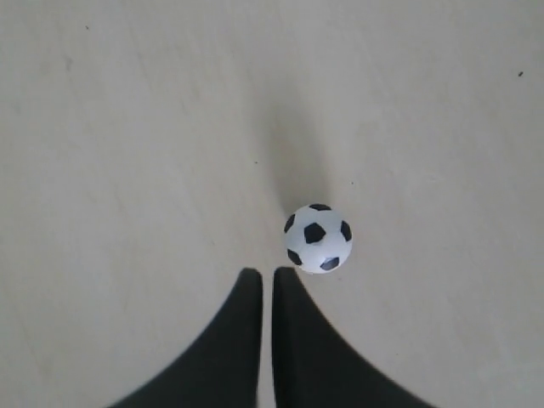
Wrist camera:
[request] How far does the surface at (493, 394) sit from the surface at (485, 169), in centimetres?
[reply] 11.8 cm or so.
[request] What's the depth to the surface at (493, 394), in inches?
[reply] 8.7 in, roughly.
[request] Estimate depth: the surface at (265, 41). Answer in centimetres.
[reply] Depth: 23.6 cm.
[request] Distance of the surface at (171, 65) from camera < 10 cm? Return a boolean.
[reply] false
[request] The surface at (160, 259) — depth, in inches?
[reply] Somewhere near 9.3 in.
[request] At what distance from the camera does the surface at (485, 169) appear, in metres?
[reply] It's roughly 0.225 m from the lens.
